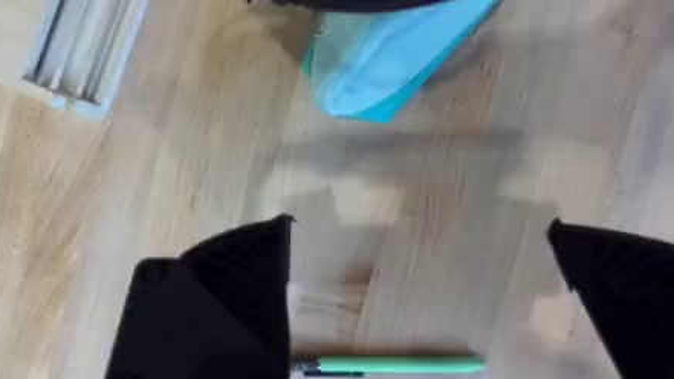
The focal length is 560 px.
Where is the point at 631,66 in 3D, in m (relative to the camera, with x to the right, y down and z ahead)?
(0.197, -0.082, 0.394)

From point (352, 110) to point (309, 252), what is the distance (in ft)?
0.364

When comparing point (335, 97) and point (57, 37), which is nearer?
point (335, 97)

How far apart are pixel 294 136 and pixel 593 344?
0.254 metres

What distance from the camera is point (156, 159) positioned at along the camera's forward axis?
43.0 centimetres

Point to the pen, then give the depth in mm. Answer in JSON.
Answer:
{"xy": [396, 364], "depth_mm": 401}

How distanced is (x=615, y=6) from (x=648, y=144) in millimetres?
96

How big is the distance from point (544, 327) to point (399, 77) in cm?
19.9

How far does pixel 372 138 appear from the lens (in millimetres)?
412

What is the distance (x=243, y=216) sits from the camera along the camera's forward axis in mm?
420

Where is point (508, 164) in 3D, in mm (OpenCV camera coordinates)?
(119, -17, 400)

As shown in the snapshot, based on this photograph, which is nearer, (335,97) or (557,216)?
(335,97)

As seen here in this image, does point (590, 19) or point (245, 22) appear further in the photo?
point (245, 22)

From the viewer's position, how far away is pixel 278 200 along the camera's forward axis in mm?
418

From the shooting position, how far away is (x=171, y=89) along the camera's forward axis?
0.430 m

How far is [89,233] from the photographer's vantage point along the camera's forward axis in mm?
435

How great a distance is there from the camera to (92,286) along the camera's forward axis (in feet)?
1.423

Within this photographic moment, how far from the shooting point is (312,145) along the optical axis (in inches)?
16.39
